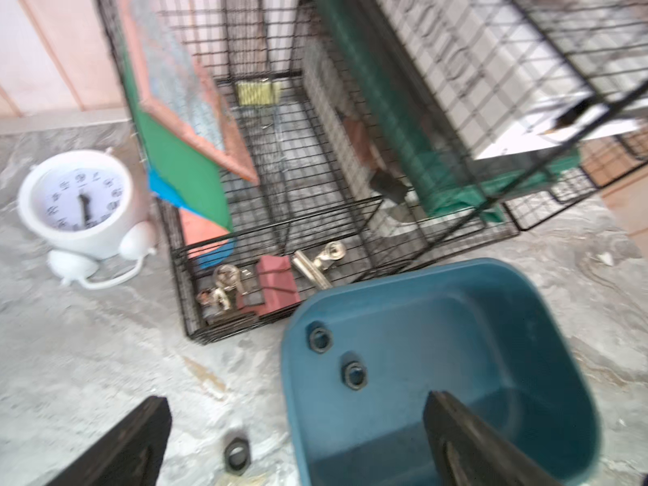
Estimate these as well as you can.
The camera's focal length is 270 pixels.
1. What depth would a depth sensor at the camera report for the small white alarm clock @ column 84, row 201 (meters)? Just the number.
0.217
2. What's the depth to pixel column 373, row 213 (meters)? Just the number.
0.259
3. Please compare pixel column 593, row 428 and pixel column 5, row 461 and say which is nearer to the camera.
pixel column 5, row 461
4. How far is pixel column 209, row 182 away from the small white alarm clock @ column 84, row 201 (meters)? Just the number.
0.115
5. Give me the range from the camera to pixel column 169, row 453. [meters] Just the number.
0.196
